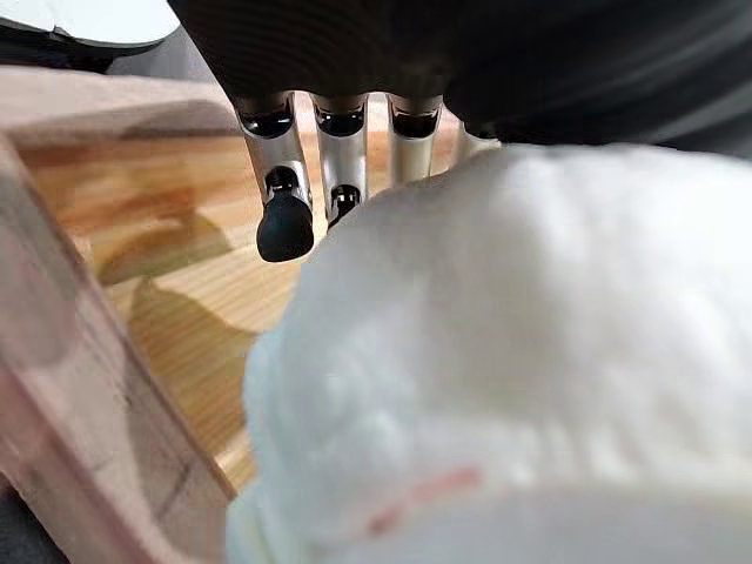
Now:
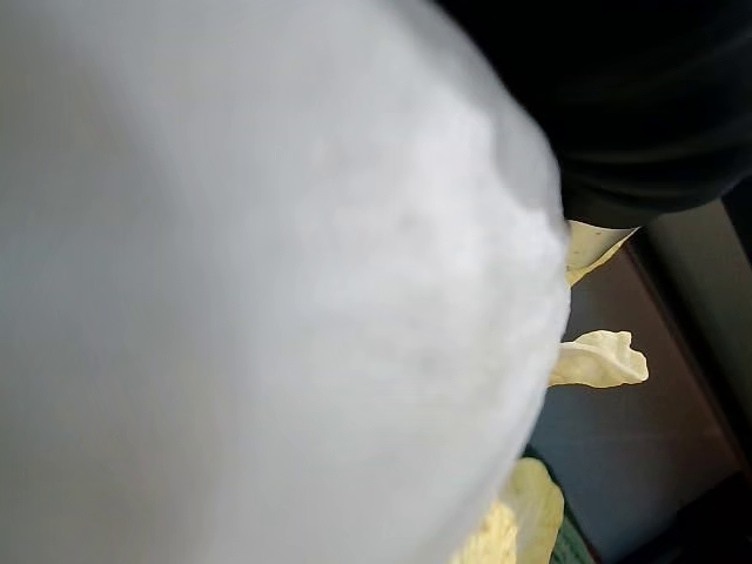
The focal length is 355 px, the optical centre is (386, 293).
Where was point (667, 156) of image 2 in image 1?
on the gripper
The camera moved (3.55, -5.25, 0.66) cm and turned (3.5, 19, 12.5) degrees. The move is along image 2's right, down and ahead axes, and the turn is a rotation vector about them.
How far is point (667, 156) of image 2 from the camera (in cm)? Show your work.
In image 1: it moves with the camera, so can't triangulate
Depth ≈ 6.7 cm
